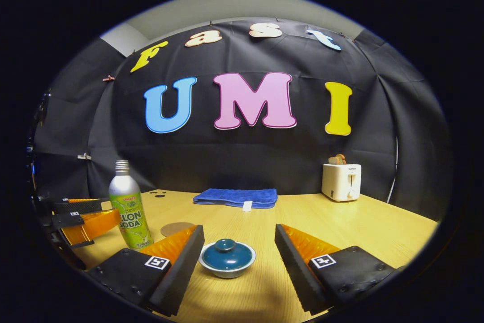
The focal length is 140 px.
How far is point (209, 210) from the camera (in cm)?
50.0
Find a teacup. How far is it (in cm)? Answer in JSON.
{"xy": [227, 258], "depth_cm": 13.7}
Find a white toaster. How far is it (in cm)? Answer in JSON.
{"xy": [341, 181], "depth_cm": 45.0}
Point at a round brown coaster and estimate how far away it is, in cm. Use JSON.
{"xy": [175, 228], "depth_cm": 31.8}
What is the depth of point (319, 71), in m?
0.48
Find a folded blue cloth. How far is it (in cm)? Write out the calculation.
Location: (236, 197)
Endpoints: (193, 198), (276, 198)
Span in the image = 276 - 193 = 83 px
Real span ≈ 35.3 cm
Depth = focal length * real span / span in the image = 140 * 35.3 / 83 = 59.5 cm
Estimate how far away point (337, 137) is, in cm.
57.2
